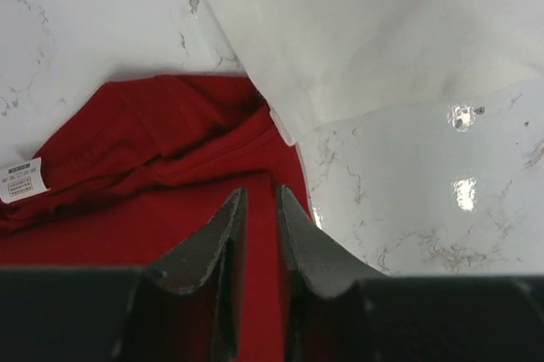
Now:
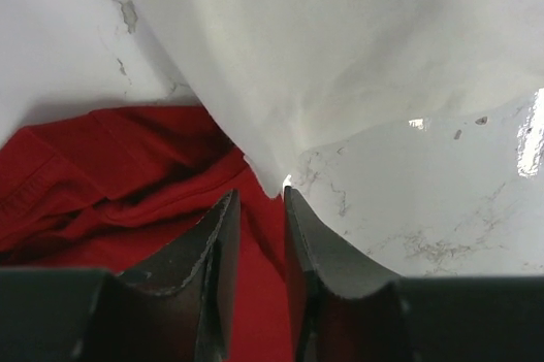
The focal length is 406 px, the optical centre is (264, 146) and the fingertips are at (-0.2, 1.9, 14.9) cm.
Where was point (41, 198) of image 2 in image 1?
[106, 152]
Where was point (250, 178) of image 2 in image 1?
[275, 136]
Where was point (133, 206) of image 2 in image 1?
[178, 161]
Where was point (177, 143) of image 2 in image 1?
[219, 108]
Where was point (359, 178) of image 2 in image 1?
[373, 163]
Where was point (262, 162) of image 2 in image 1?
[286, 123]
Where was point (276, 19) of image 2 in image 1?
[301, 3]
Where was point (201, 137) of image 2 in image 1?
[239, 105]
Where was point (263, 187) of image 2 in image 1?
[287, 144]
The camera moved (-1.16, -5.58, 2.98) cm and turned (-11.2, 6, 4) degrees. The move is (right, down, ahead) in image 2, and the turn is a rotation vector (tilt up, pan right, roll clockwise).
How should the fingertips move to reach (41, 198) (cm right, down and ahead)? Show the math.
In image 1: (106, 152)
Lens distortion: small
Corrected for the turn = (106, 152) rotated by (11.2, -6, -4) degrees = (50, 84)
Disparity in y = 84 − 198 = -114 px
Pixels from centre = 84 − 146 = -62 px
Depth = (focal length × move down − pixels from centre × move ahead) ÷ disparity = (406 × (-5.58) − (-62) × 2.98) ÷ (-114) = (-2265.48 − (-184.76)) ÷ (-114) = -2080.72 ÷ (-114) = 18.3 cm
Right of the camera = (x − centre x) × depth ÷ focal length = (41 − 264) × 18.3 ÷ 406 = -10.1 cm
Down from the camera = (y − centre y) × depth ÷ focal length = (198 − 146) × 18.3 ÷ 406 = 2.3 cm
From the fingertips = (right, down, depth) − fingertips = (-10.1, 2.3, 18.3) − (-0.2, 1.9, 14.9) = (-9.9, 0.4, 3.4) cm
Would closing now pinch that exact spot? no
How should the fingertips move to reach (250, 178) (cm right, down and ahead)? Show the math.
In image 1: (275, 136)
Lens distortion: small
Corrected for the turn = (275, 136) rotated by (11.2, -6, -4) degrees = (228, 56)
Disparity in y = 56 − 178 = -122 px
Pixels from centre = 56 − 146 = -90 px
Depth = (focal length × move down − pixels from centre × move ahead) ÷ disparity = (406 × (-5.58) − (-90) × 2.98) ÷ (-122) = (-2265.48 − (-268.2)) ÷ (-122) = -1997.28 ÷ (-122) = 16.4 cm
Right of the camera = (x − centre x) × depth ÷ focal length = (250 − 264) × 16.4 ÷ 406 = -0.6 cm
Down from the camera = (y − centre y) × depth ÷ focal length = (178 − 146) × 16.4 ÷ 406 = 1.3 cm
From the fingertips = (right, down, depth) − fingertips = (-0.6, 1.3, 16.4) − (-0.2, 1.9, 14.9) = (-0.4, -0.6, 1.5) cm
Would closing now pinch that exact spot? maybe
